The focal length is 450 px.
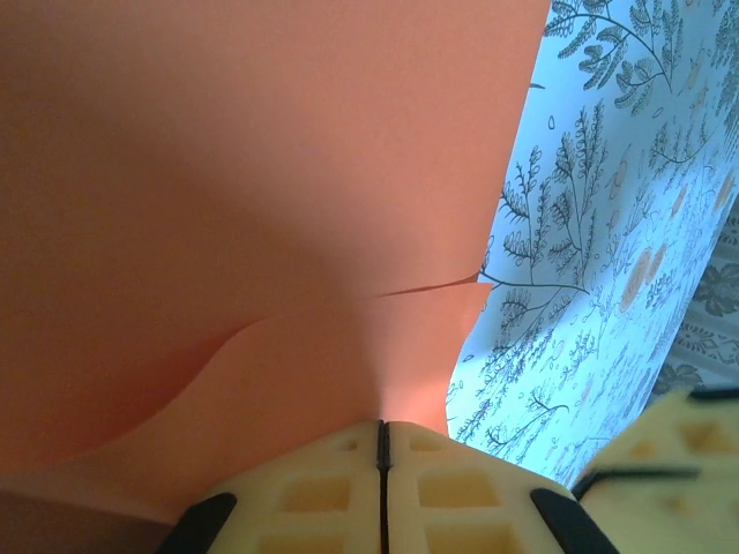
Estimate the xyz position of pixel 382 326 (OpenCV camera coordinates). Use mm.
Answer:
(2, 9, 82)

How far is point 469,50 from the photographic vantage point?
73mm

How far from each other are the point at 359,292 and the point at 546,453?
0.203 metres

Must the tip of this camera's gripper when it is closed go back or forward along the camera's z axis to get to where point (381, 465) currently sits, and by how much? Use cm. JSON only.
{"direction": "back", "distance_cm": 2.3}

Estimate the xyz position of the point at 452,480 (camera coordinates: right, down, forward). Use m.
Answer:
(0.012, 0.032, 0.070)

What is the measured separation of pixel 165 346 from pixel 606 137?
13.4 cm

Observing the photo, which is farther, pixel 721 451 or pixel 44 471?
pixel 721 451

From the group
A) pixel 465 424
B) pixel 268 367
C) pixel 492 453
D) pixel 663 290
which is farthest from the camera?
pixel 663 290

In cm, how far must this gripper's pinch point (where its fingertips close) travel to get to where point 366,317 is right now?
3.2

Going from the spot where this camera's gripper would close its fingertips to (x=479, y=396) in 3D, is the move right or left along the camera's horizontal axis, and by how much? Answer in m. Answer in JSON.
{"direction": "right", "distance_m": 0.029}

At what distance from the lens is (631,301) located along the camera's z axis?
25.3 centimetres

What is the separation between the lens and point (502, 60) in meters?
0.081

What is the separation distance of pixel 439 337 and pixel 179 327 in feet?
0.197

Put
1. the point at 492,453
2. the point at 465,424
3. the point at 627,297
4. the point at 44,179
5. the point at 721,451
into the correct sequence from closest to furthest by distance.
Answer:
the point at 44,179 < the point at 721,451 < the point at 465,424 < the point at 492,453 < the point at 627,297

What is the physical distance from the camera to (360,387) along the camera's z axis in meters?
0.085

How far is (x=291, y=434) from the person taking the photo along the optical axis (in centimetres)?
7.5

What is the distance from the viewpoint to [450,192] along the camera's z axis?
8.4 centimetres

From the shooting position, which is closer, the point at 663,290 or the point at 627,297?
the point at 627,297

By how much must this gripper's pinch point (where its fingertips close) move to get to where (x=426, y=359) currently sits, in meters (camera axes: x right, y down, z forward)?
(0.010, -0.016, 0.005)

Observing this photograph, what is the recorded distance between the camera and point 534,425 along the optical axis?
0.628 ft

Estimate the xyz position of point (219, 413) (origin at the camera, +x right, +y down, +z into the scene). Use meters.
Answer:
(-0.021, 0.019, 0.062)

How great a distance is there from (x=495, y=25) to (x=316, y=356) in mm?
63

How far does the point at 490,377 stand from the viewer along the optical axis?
0.437 feet

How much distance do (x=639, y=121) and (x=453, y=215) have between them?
4.17 inches

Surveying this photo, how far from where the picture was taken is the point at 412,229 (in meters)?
0.079

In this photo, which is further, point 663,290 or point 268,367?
point 663,290
